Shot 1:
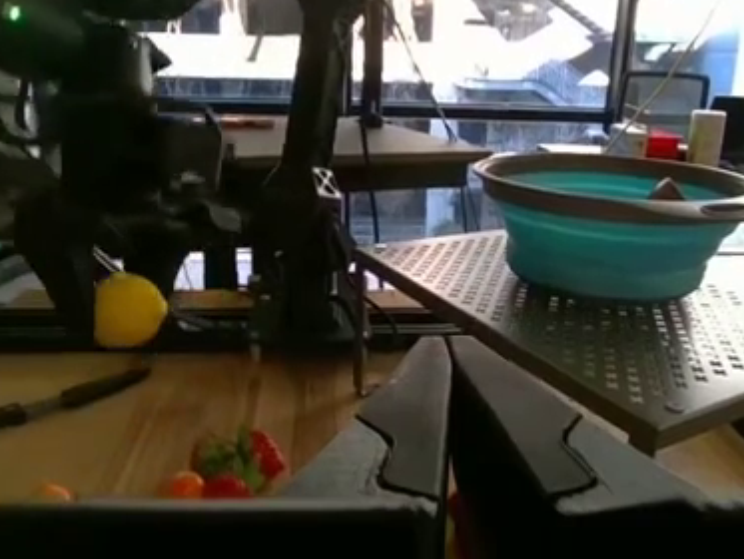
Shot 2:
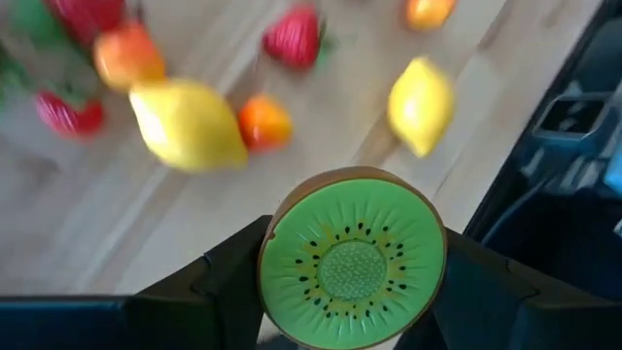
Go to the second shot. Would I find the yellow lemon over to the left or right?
Left.
